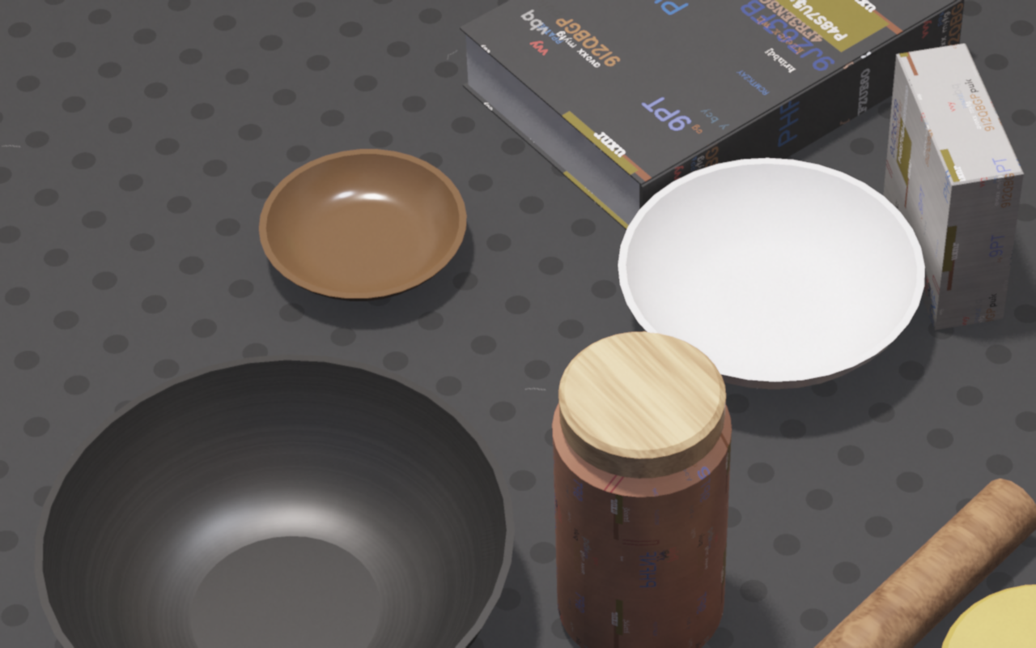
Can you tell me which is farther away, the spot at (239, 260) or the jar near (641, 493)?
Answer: The spot at (239, 260)
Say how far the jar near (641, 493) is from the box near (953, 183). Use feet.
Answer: ~0.7 ft
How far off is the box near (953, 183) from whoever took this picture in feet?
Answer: ~3.8 ft
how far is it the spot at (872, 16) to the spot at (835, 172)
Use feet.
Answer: ~0.3 ft
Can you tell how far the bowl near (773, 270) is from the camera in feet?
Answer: ~4.1 ft
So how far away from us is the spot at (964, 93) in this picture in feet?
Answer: ~3.9 ft
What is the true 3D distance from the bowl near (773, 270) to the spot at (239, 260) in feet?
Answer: ~0.7 ft
